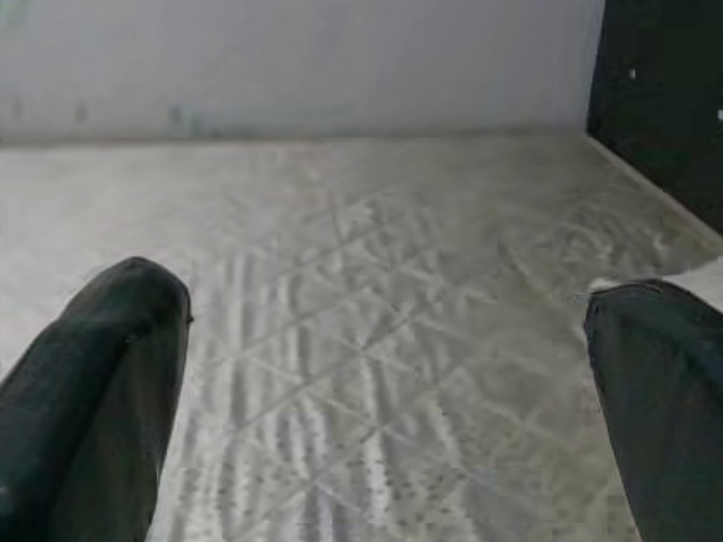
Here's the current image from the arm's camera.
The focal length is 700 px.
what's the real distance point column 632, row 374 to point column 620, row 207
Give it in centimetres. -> 116.8
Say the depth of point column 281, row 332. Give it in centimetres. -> 84.7
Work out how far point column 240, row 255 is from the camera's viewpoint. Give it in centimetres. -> 101.4
